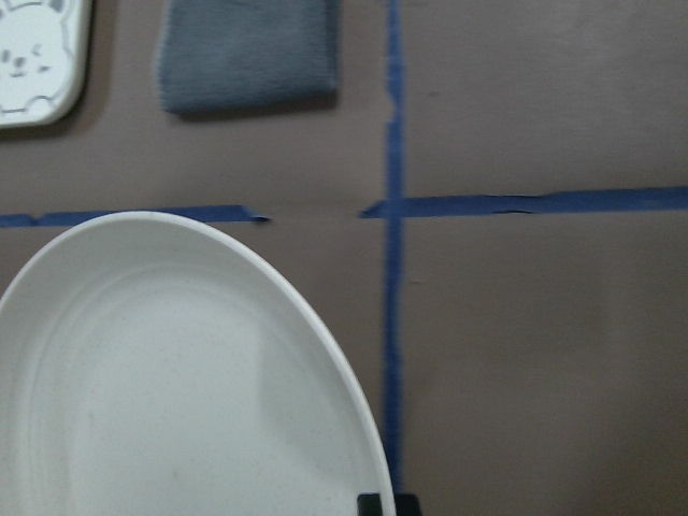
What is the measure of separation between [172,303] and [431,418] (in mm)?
136

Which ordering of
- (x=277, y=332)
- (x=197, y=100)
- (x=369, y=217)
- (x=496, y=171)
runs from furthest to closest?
(x=197, y=100), (x=369, y=217), (x=496, y=171), (x=277, y=332)

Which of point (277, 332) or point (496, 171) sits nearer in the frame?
point (277, 332)

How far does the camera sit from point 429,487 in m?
0.242

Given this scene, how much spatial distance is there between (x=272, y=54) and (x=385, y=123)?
0.078 metres

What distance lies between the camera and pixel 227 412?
0.608 feet

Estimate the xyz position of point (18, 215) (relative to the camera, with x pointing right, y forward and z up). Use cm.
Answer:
(-23.7, 36.0, 3.0)

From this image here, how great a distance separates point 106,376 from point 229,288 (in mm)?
75

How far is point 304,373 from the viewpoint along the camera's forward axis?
172mm

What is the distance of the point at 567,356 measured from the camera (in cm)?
22.6

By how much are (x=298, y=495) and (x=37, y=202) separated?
0.299m

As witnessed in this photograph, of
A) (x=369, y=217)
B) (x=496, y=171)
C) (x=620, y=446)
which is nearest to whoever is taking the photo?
(x=620, y=446)

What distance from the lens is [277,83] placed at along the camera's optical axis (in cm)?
28.2

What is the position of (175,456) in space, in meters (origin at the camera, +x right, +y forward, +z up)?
(-0.067, 0.196, -0.079)

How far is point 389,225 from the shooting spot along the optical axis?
0.262 m

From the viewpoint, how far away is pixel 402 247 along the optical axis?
25.8 centimetres

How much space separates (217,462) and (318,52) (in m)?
0.211

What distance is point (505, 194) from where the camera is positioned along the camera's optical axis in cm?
24.2

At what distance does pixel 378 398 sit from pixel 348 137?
0.141 meters

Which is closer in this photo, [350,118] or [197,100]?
[350,118]

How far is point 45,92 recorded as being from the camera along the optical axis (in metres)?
0.354

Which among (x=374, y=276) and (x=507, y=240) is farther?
(x=374, y=276)

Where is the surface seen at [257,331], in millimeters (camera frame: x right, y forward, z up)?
(-32, 179, -27)
